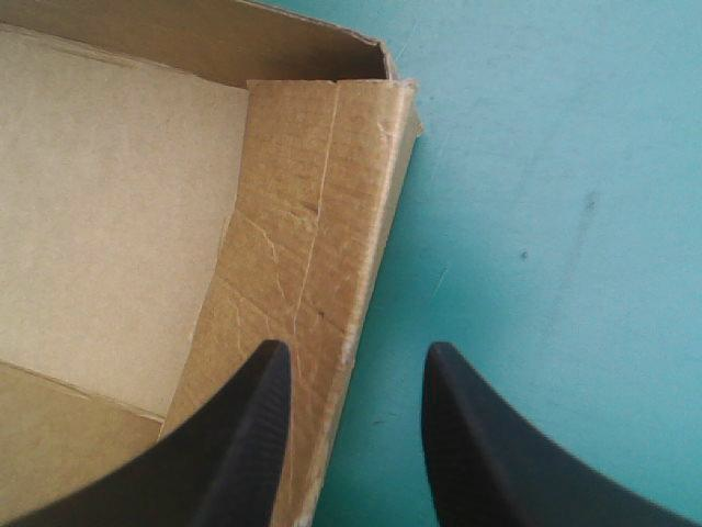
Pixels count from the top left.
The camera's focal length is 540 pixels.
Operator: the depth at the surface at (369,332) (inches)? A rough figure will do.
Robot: 10
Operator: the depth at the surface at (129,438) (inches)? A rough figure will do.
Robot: 10
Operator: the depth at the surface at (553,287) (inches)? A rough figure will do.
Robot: 10
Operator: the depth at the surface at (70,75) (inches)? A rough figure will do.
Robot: 11
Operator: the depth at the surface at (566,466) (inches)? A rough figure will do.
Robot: 3
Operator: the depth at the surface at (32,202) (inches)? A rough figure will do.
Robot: 11
